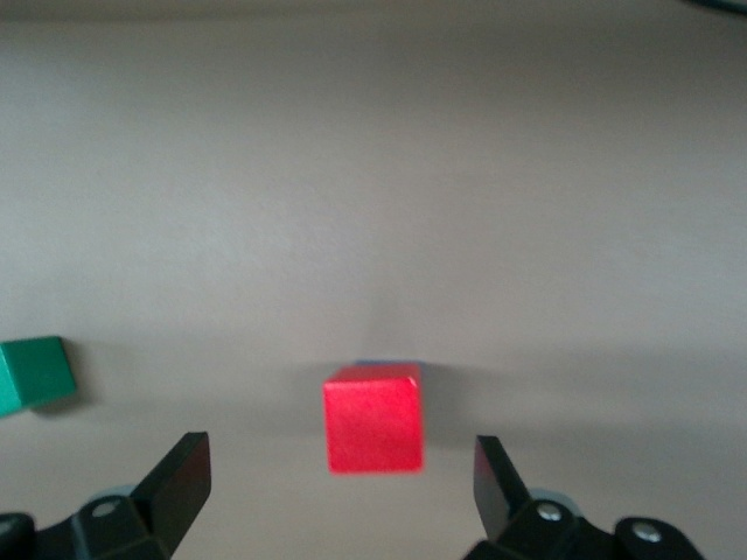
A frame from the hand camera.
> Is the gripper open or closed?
It is open.
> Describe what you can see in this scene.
A red block sits on a plain, pale surface, with a bit of something blue showing just behind it. A green block is partly cut off at the left edge. Two black gripper fingers reach in from the bottom corners.
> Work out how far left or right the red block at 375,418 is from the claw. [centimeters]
1.1 cm right.
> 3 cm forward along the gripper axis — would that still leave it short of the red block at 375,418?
Yes.
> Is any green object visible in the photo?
Yes, a green block.
